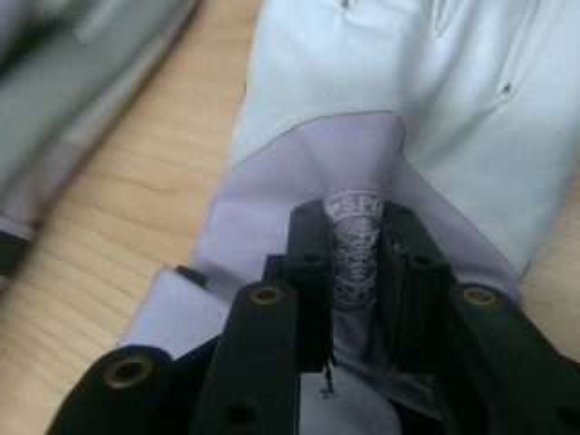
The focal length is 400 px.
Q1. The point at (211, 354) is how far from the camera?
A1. I'd estimate 7 cm.

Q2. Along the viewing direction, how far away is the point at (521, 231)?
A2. Approximately 11 cm.

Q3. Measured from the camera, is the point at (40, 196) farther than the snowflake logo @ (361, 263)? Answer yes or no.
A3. yes

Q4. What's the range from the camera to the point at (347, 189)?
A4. About 10 cm.

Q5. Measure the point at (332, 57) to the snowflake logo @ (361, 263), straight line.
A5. I get 7 cm.

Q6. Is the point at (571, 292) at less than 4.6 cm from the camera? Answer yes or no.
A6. no

